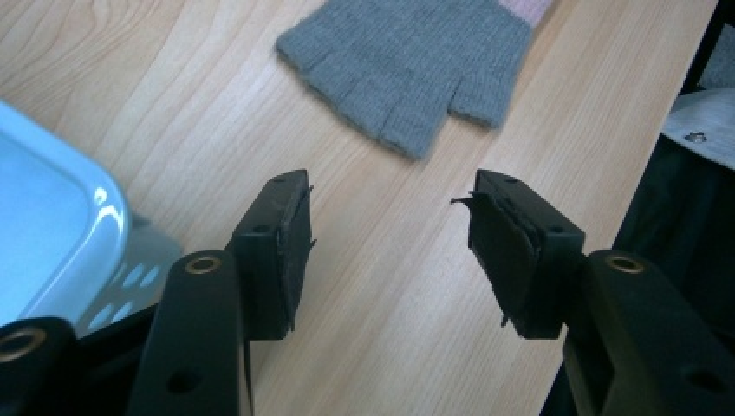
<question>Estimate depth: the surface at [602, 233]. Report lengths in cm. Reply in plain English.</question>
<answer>Relative to the camera, the surface at [602, 233] sits at a depth of 19.9 centimetres.</answer>
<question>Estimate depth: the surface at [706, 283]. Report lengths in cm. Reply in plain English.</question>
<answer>Relative to the camera, the surface at [706, 283] sits at a depth of 20.3 centimetres.</answer>
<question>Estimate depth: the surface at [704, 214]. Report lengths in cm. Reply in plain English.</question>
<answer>Relative to the camera, the surface at [704, 214] sits at a depth of 21.4 centimetres.</answer>
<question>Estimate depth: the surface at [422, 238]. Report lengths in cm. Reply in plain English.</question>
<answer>Relative to the camera, the surface at [422, 238] sits at a depth of 18.2 centimetres.</answer>
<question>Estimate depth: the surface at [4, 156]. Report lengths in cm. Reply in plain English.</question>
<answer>Relative to the camera, the surface at [4, 156] sits at a depth of 15.7 centimetres.</answer>
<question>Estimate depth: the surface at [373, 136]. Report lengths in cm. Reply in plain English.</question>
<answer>Relative to the camera, the surface at [373, 136] sits at a depth of 18.6 centimetres.</answer>
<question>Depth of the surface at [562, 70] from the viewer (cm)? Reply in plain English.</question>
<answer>From the viewpoint of this photo, the surface at [562, 70] is 21.9 centimetres away.</answer>
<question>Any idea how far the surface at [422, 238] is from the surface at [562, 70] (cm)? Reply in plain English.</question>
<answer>distance from the surface at [422, 238] to the surface at [562, 70] is roughly 13.5 centimetres</answer>
